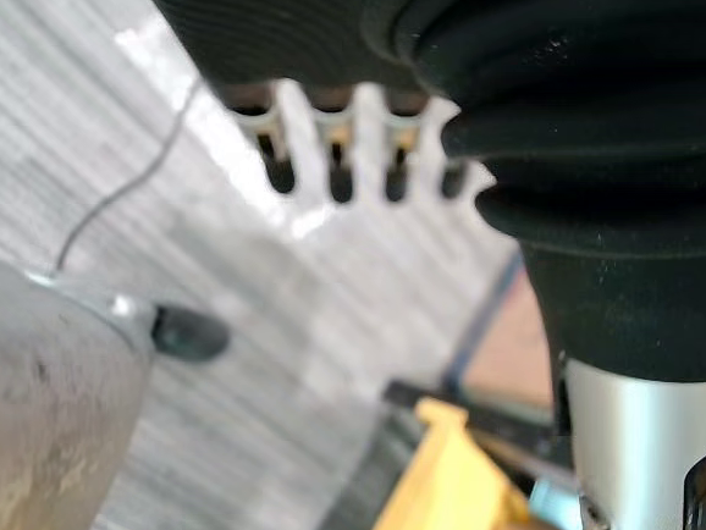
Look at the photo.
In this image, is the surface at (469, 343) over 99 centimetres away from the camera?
No
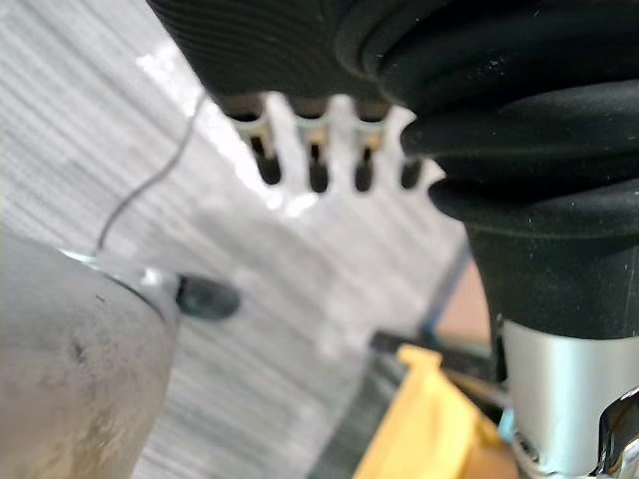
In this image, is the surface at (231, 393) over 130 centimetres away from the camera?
No
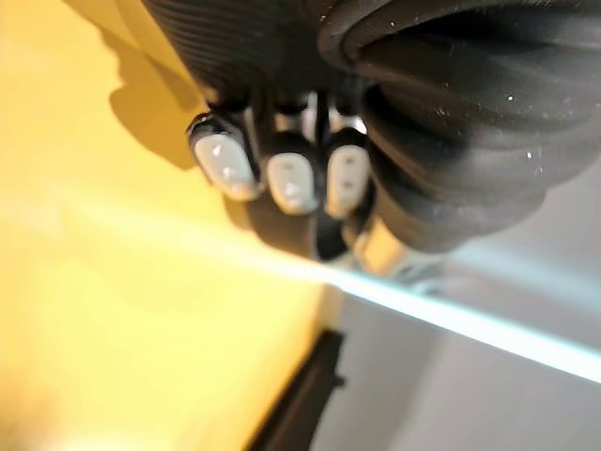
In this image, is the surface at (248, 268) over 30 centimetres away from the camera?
No
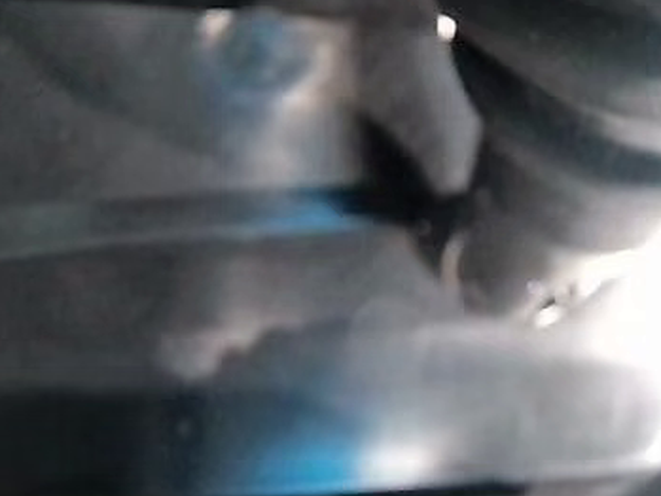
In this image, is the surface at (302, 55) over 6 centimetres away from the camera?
Yes
